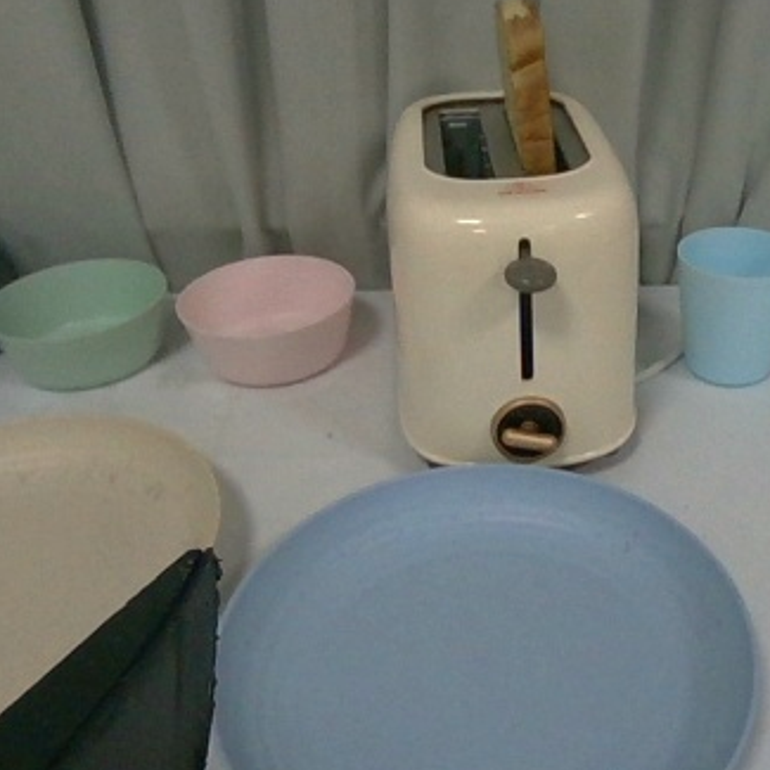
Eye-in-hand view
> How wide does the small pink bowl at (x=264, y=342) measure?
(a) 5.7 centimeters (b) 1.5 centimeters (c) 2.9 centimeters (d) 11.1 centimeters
d
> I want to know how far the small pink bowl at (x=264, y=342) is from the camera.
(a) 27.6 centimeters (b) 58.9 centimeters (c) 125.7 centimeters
b
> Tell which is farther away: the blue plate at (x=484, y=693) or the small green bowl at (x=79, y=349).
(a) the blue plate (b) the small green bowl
b
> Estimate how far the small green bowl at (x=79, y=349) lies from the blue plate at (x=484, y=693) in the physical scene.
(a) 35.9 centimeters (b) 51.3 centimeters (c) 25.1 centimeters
a
